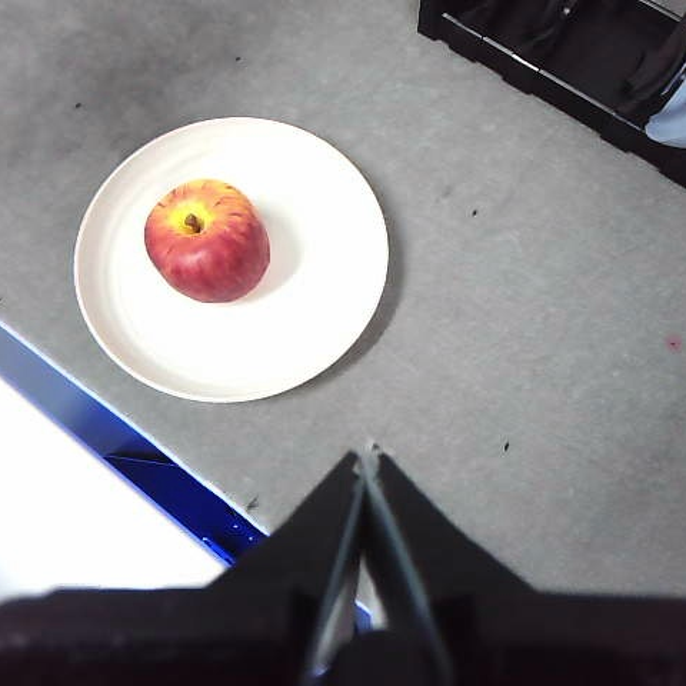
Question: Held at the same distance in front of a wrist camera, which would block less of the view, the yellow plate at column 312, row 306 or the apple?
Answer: the apple

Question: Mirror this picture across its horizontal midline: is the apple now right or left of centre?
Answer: left

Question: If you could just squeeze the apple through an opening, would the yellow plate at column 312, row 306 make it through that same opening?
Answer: no

